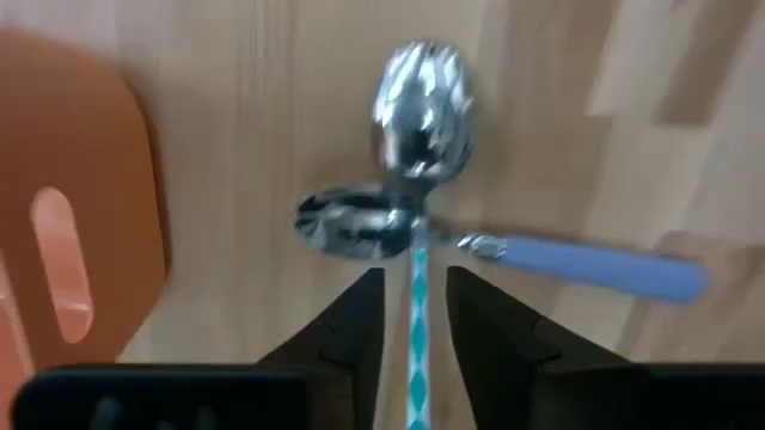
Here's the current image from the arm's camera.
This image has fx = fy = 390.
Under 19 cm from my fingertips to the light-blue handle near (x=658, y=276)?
Yes.
